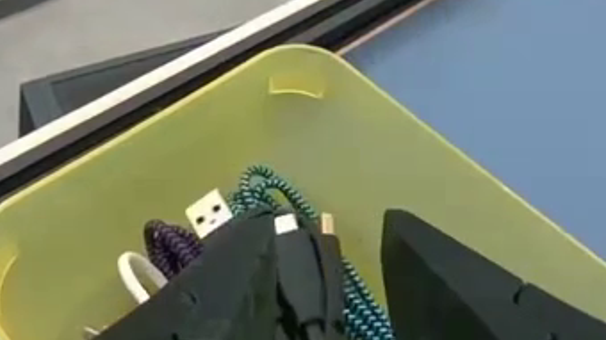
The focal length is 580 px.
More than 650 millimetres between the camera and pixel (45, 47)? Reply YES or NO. YES
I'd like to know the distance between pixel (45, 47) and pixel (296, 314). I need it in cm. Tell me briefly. The direct distance between pixel (45, 47) and pixel (296, 314) works out to 147 centimetres.
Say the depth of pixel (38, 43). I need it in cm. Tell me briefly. The range from the camera to pixel (38, 43) is 144 centimetres.
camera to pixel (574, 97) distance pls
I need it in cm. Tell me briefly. The range from the camera to pixel (574, 97) is 30 centimetres.
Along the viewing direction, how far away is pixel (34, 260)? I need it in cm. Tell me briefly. In camera coordinates, pixel (34, 260) has a depth of 16 centimetres.
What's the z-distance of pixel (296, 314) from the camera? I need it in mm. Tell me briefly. From the lens, pixel (296, 314) is about 170 millimetres away.
